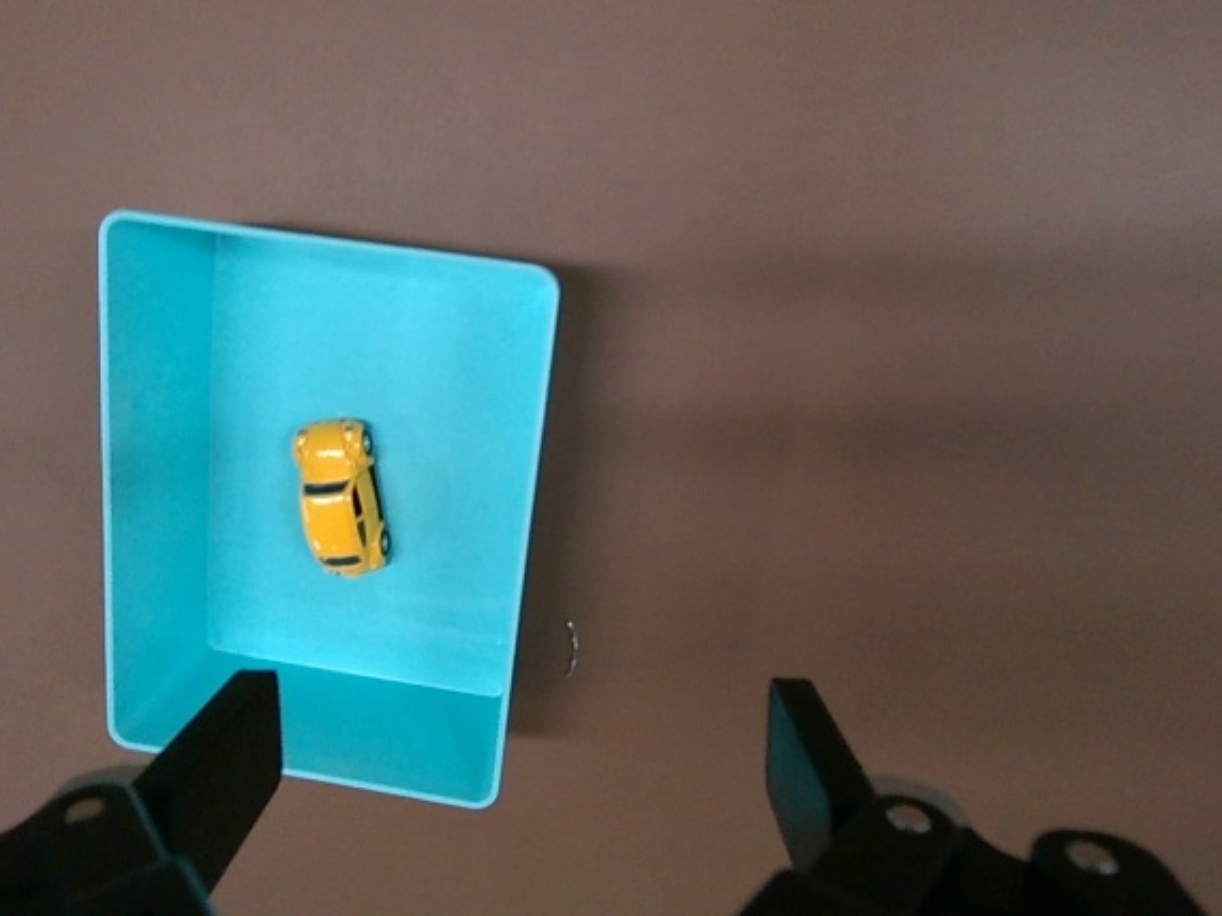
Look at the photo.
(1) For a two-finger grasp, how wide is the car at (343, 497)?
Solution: 5 centimeters
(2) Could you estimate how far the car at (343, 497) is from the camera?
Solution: 52 centimeters
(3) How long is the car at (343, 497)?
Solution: 10 centimeters
